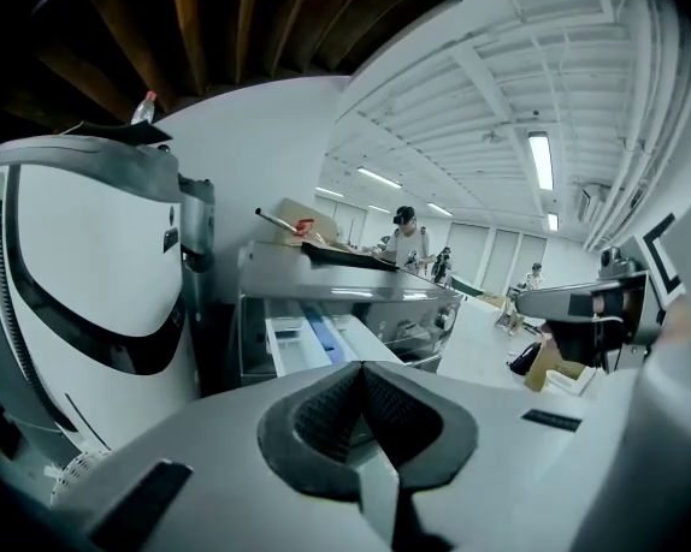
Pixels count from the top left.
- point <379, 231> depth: 18 ft.
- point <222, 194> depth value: 4 ft.
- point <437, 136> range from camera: 7 ft.
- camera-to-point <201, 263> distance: 3 ft.
